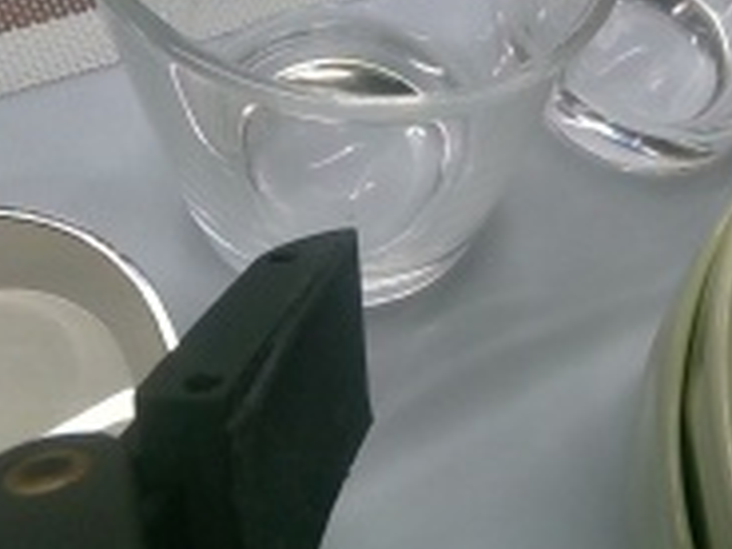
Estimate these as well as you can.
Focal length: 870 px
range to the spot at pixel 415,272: 17cm.
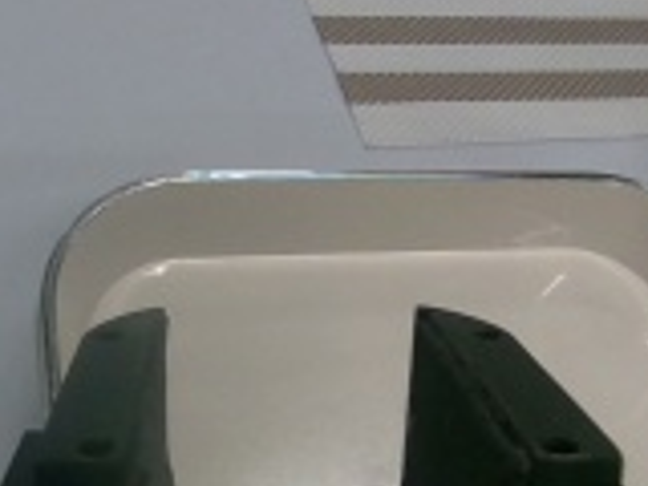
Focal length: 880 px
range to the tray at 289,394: 18cm.
